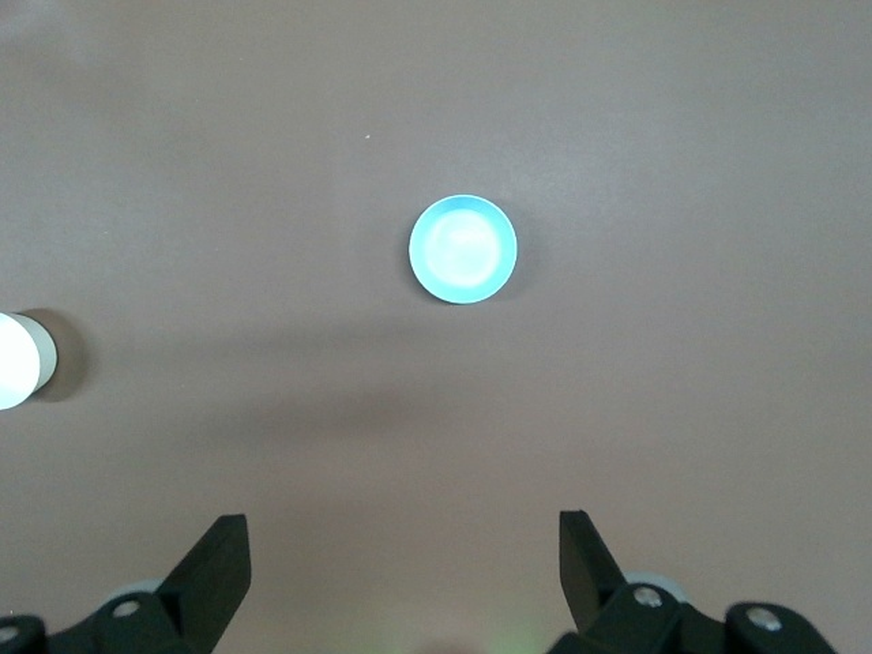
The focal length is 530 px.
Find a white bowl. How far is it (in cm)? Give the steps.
Location: (17, 360)
Opposite edges: (29, 318), (29, 397)
Apparent size = 397 - 318 = 79 px
Real size ≈ 9.3 cm
Depth = focal length * real size / apparent size = 530 * 9.3 / 79 = 62.4 cm
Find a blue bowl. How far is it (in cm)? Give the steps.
Location: (463, 250)
Opposite edges: (463, 195), (463, 304)
Apparent size = 304 - 195 = 109 px
Real size ≈ 12.5 cm
Depth = focal length * real size / apparent size = 530 * 12.5 / 109 = 60.8 cm
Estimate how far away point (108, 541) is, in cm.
70.6
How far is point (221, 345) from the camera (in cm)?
66.1
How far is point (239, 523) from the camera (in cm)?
15.1
